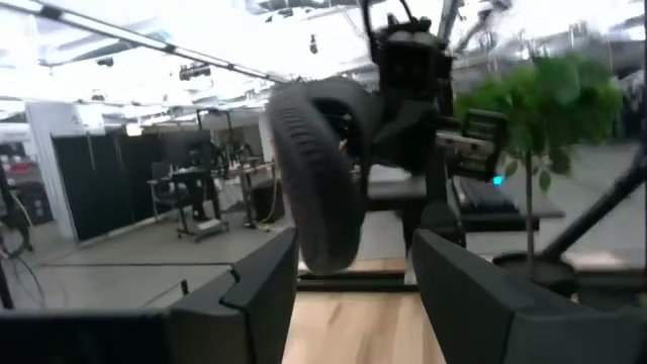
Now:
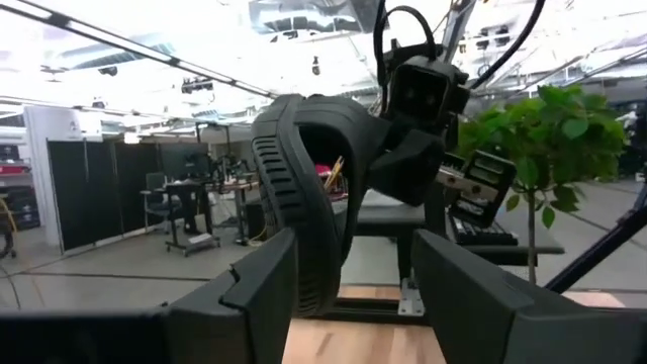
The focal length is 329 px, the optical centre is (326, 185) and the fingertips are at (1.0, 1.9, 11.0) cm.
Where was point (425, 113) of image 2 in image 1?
[414, 85]
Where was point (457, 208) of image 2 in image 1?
[458, 167]
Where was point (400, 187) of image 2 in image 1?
[400, 158]
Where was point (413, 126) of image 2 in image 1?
[406, 98]
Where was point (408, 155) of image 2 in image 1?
[407, 122]
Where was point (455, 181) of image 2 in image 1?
[453, 142]
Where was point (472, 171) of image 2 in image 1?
[468, 129]
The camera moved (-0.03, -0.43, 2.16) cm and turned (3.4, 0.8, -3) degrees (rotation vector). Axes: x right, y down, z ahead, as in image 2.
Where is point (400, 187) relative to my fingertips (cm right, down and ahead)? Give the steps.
Same point in image 1: (400, 158)
Lens distortion: small
With the camera's turn undone = (400, 158) rotated by (-3.4, -0.8, 3) degrees = (396, 181)
Parallax in y = 181 - 187 = -6 px, too small to triangulate
Estimated depth ≈ 24.4 cm
Right of the camera = (x - centre x) · depth / focal length = (400 - 326) · 24.4 / 329 = 5.5 cm
Down from the camera = (y - centre y) · depth / focal length = (187 - 185) · 24.4 / 329 = 0.1 cm
From the fingertips = (right, down, depth) - fingertips = (5.5, 0.1, 24.4) - (1.0, 1.9, 11.0) = (4.5, -1.8, 13.4) cm
Would the fingertips close on that exact spot? no
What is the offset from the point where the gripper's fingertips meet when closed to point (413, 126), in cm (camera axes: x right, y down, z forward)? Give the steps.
Same point in image 1: (406, 98)
Lens distortion: small
With the camera's turn undone = (406, 98) rotated by (-3.4, -0.8, 3) degrees = (404, 123)
Parallax in x = 404 - 413 = -9 px, too small to triangulate
Estimated depth ≈ 28.4 cm
Right of the camera = (x - centre x) · depth / focal length = (413 - 326) · 28.4 / 329 = 7.5 cm
Down from the camera = (y - centre y) · depth / focal length = (126 - 185) · 28.4 / 329 = -5.1 cm
From the fingertips = (right, down, depth) - fingertips = (7.5, -5.1, 28.4) - (1.0, 1.9, 11.0) = (6.5, -7.0, 17.4) cm
Would the fingertips close on that exact spot? no
